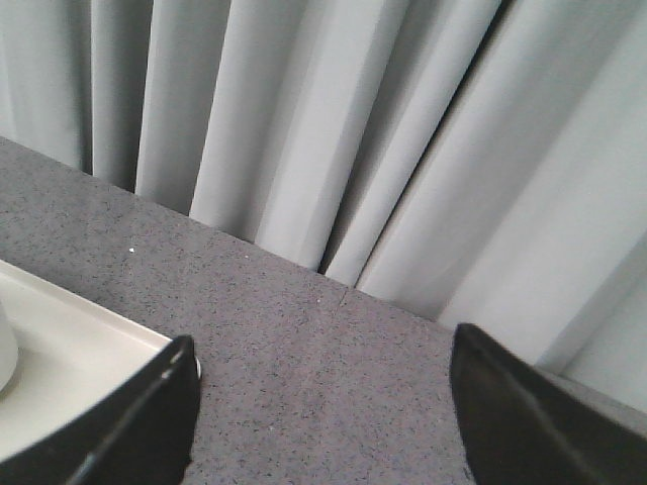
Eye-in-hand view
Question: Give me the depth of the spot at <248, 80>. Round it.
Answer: The estimated depth of the spot at <248, 80> from the camera is 22 in.

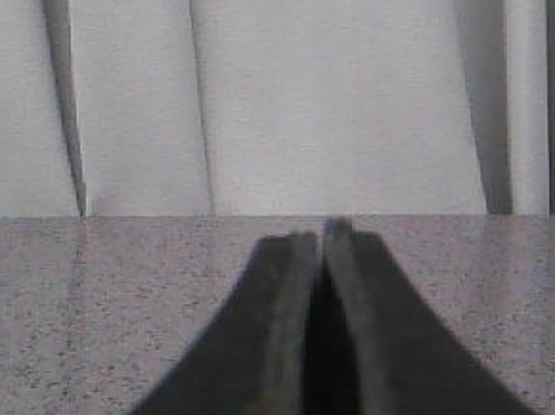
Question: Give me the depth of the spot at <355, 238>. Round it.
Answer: The estimated depth of the spot at <355, 238> from the camera is 5 in.

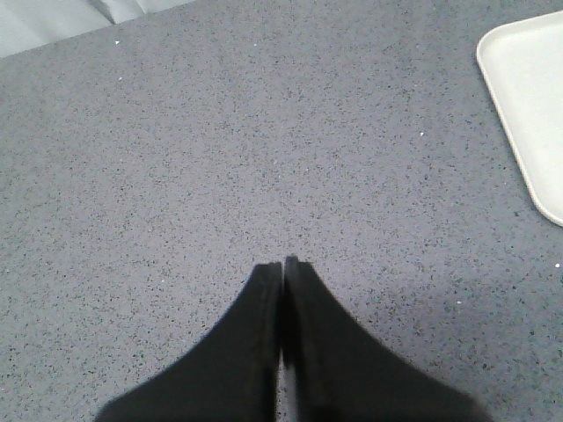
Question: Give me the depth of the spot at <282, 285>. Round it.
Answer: The estimated depth of the spot at <282, 285> from the camera is 5 in.

